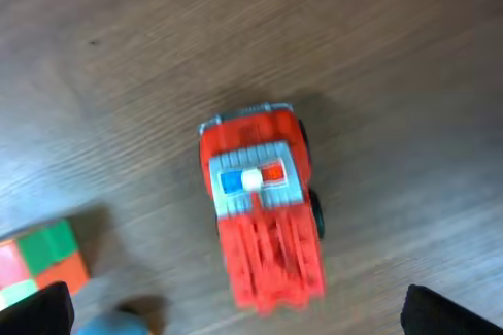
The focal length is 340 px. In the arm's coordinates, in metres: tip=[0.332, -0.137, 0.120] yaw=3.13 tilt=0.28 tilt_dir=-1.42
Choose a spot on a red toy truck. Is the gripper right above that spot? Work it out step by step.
Red toy truck: pixel (264, 220)
Where the gripper would land: (246, 234)
Error right in the image ≈ 0.008 m
Error up in the image ≈ 0.007 m
Image right, in the arm's axes = (cos(yaw), sin(yaw)) = (cos(3.13), sin(3.13)) = (-1.000, 0.012)
Image up, in the arm's axes = (-sin(yaw), cos(yaw)) = (-0.012, -1.000)
Move = error right × image right + error up × image up = 0.008 × (-1.000, 0.012) + 0.007 × (-0.012, -1.000) = (-0.008, -0.007) m
Goal = tip + move = (0.332, -0.137) + (-0.008, -0.007) = (0.324, -0.144) m
Distance to move = √((-0.008)² + (-0.007)²) = 0.011 m
Lined up (within 0.02 m)? 0.011 < 0.02, so yes
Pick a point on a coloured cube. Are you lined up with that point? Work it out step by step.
Coloured cube: pixel (17, 266)
Where the gripper would land: (246, 234)
Error right in the image ≈ -0.134 m
Error up in the image ≈ -0.032 m
Image right, in the arm's axes = (cos(yaw), sin(yaw)) = (cos(3.13), sin(3.13)) = (-1.000, 0.012)
Image up, in the arm's axes = (-sin(yaw), cos(yaw)) = (-0.012, -1.000)
Move = error right × image right + error up × image up = -0.134 × (-1.000, 0.012) + (-0.032) × (-0.012, -1.000) = (0.134, 0.030) m
Goal = tip + move = (0.332, -0.137) + (0.134, 0.030) = (0.466, -0.107) m
Distance to move = √(0.134² + 0.030²) = 0.137 m
Lined up (within 0.02 m)? 0.137 ≥ 0.02, so no
